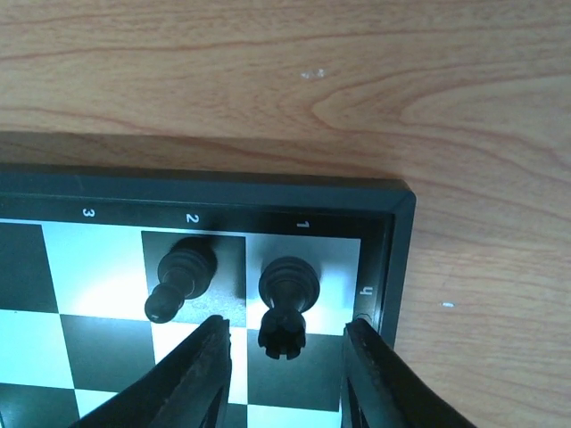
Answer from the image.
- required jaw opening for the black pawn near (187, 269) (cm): 1.4
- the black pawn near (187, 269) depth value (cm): 9.8
